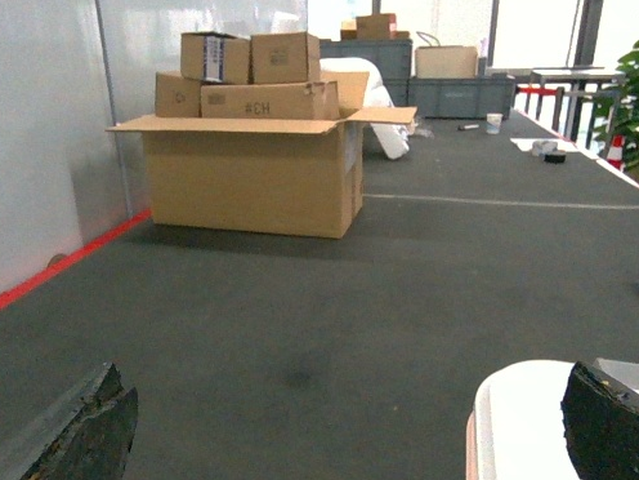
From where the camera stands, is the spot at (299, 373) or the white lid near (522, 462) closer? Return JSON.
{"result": "white lid near (522, 462)"}

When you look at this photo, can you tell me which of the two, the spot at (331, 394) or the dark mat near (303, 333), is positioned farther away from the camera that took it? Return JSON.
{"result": "dark mat near (303, 333)"}

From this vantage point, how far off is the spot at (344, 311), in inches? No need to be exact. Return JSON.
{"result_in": 33}

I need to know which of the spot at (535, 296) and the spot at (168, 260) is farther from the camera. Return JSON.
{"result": "spot at (168, 260)"}

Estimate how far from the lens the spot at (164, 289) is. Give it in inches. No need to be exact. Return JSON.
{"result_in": 36}

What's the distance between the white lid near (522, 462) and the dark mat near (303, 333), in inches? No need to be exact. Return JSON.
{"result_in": 19}

